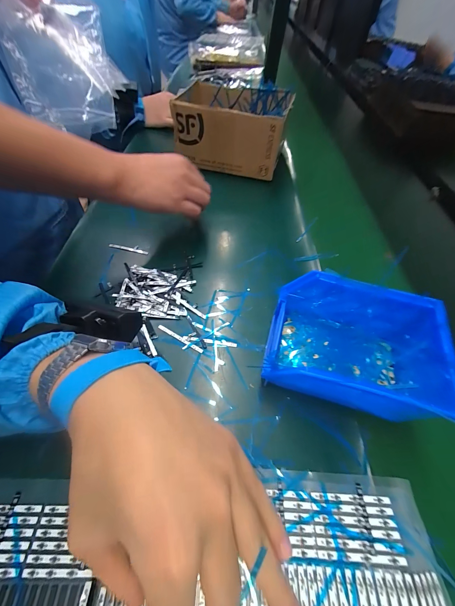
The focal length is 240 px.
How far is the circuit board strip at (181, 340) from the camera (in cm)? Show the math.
Opposite edges: (158, 325), (203, 352)
True size ≈ 5.8 cm
Apparent size = √((203 − 158)² + (352 − 325)²) = 52 px
Depth = focal length × true size / apparent size = 240 × 5.8 / 52 = 26.8 cm
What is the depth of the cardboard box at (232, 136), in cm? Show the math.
Opposite edges: (169, 105), (292, 104)
True size ≈ 24.6 cm
Apparent size = √((292 − 169)² + (105 − 104)²) = 123 px
Depth = focal length × true size / apparent size = 240 × 24.6 / 123 = 48.0 cm
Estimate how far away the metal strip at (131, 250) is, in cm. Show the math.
Opposite edges: (108, 244), (148, 253)
True size ≈ 5.9 cm
Apparent size = √((148 − 108)² + (253 − 244)²) = 41 px
Depth = focal length × true size / apparent size = 240 × 5.9 / 41 = 34.5 cm
